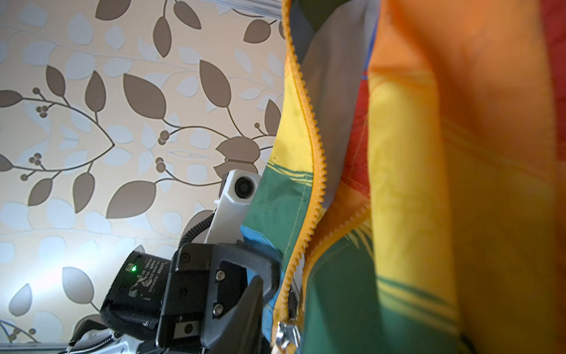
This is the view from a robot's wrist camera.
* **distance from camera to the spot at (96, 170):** 572 millimeters
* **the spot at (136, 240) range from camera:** 589 millimeters
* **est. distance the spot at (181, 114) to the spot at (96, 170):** 280 millimeters
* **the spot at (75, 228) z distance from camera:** 563 millimeters
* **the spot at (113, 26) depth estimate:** 583 millimeters
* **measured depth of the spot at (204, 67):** 623 millimeters
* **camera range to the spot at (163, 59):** 604 millimeters
